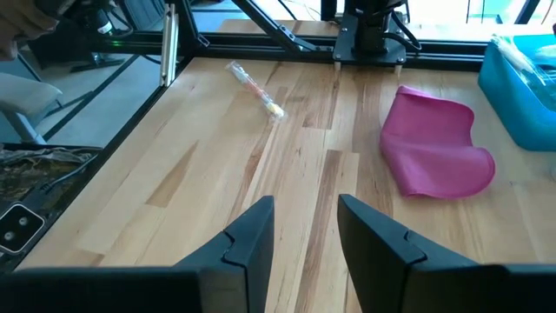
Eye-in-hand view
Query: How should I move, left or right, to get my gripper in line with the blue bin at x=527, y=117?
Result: right
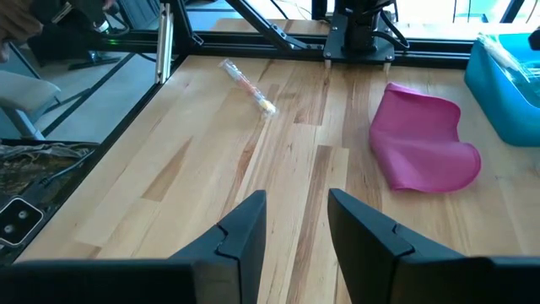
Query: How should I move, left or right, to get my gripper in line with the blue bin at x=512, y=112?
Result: right
